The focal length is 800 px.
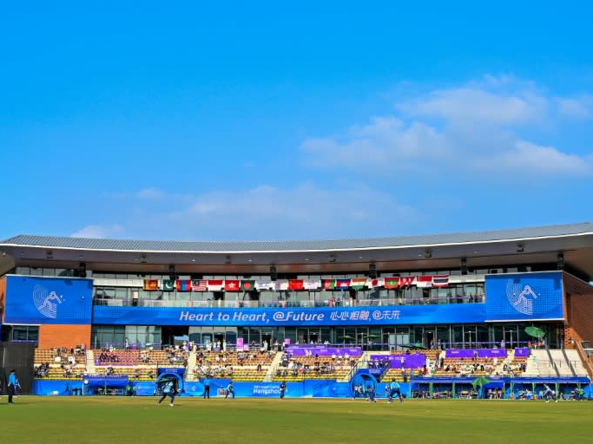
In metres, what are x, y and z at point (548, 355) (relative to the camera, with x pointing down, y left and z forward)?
(12.82, -24.06, 76.46)

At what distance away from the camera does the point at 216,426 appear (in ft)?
84.3

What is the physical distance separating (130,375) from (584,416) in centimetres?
5166

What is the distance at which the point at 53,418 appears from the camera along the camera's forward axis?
29.4 m

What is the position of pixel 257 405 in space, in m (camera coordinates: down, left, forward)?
(10.72, 2.28, 46.94)

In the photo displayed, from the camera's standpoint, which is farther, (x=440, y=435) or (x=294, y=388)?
(x=294, y=388)

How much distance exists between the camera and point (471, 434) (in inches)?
875

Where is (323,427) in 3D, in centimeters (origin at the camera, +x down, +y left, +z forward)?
(646, -84, 2516)

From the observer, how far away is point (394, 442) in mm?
19425

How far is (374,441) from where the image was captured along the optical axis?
1970 centimetres

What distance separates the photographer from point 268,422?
27936mm

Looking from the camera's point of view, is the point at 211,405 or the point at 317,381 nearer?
the point at 211,405

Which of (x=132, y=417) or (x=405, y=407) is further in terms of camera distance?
(x=405, y=407)

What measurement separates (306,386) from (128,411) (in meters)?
39.2

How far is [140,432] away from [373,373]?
5445cm

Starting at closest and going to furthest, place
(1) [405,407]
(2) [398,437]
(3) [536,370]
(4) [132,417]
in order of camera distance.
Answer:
1. (2) [398,437]
2. (4) [132,417]
3. (1) [405,407]
4. (3) [536,370]

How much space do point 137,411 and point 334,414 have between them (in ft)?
29.6

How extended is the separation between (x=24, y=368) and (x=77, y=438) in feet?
166

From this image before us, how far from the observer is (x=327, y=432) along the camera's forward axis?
75.8 feet

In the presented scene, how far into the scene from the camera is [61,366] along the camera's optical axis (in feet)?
261

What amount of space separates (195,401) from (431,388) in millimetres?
26422

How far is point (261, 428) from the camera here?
24531 mm

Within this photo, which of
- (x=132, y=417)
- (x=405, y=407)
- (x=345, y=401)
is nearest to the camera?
(x=132, y=417)
